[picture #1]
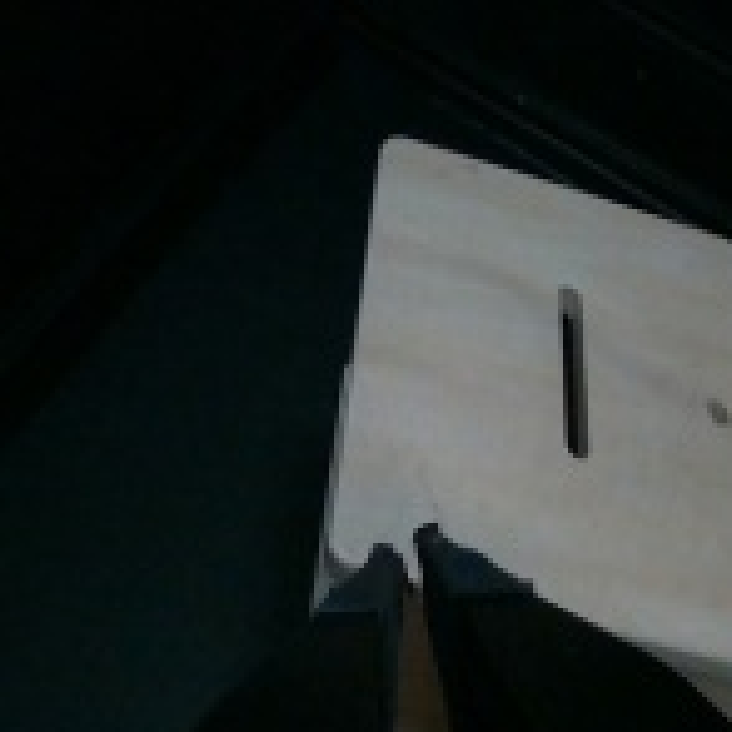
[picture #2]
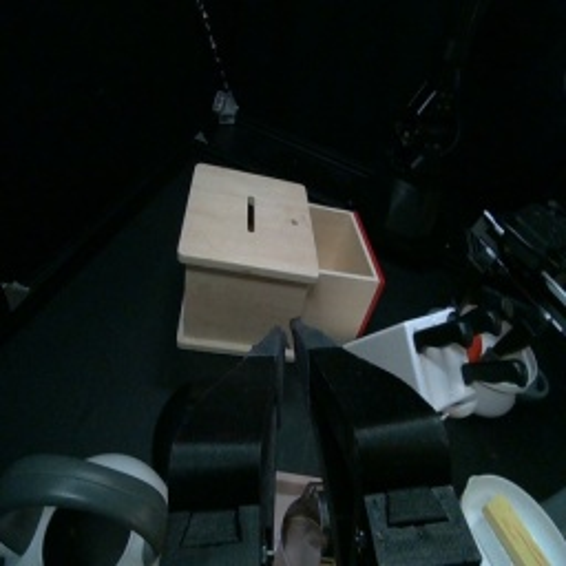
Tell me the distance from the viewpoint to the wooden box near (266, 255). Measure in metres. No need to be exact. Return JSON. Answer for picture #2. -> {"estimate_m": 0.34}
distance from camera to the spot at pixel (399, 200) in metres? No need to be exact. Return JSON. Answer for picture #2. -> {"estimate_m": 0.57}
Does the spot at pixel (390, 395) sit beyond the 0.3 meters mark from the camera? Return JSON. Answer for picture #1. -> {"estimate": false}
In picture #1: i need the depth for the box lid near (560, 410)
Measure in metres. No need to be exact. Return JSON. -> {"estimate_m": 0.23}
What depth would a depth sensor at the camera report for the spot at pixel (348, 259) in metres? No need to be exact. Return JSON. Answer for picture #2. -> {"estimate_m": 0.45}
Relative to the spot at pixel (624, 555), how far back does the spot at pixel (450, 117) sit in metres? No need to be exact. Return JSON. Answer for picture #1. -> {"estimate_m": 0.31}
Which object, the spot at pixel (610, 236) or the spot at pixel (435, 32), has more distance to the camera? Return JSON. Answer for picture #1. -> {"estimate": "spot at pixel (435, 32)"}
